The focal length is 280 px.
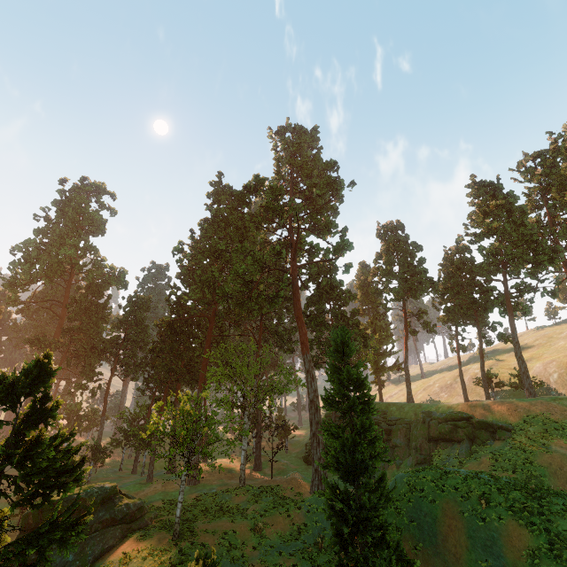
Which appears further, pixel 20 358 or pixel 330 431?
pixel 20 358

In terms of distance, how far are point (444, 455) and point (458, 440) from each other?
84.9 inches

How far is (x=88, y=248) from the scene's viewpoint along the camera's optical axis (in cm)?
5466

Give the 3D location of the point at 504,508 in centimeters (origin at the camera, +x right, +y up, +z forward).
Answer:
(1360, -1381, 1744)

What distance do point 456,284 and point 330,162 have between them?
88.0 feet

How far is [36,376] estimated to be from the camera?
12852 millimetres

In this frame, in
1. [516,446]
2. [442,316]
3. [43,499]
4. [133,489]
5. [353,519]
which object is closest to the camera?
[43,499]

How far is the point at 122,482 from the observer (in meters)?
37.7

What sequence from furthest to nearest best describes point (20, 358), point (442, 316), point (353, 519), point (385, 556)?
point (20, 358), point (442, 316), point (353, 519), point (385, 556)

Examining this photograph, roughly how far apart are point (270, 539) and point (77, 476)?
16.3m

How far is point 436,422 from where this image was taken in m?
32.4

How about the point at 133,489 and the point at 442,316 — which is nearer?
the point at 133,489

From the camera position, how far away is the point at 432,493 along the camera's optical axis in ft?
66.1

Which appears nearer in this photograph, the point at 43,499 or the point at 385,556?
the point at 385,556

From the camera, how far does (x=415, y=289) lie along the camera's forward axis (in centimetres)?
4312

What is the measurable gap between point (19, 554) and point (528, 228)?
175 ft

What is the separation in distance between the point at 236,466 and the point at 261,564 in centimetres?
2279

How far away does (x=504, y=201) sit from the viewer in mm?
36531

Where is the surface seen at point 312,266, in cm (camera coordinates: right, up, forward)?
(448, 269, 4412)

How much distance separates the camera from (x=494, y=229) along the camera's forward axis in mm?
35094

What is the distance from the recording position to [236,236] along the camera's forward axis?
142 feet

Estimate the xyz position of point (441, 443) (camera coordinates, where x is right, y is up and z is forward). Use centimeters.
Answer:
(1730, -1749, 3102)

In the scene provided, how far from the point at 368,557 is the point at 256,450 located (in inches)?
1180
